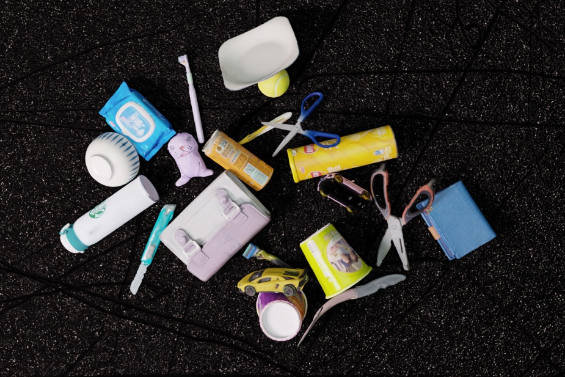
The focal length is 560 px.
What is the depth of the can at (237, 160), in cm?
115.6
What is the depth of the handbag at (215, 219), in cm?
117.0
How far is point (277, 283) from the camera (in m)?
1.139
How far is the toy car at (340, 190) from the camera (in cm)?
114.7
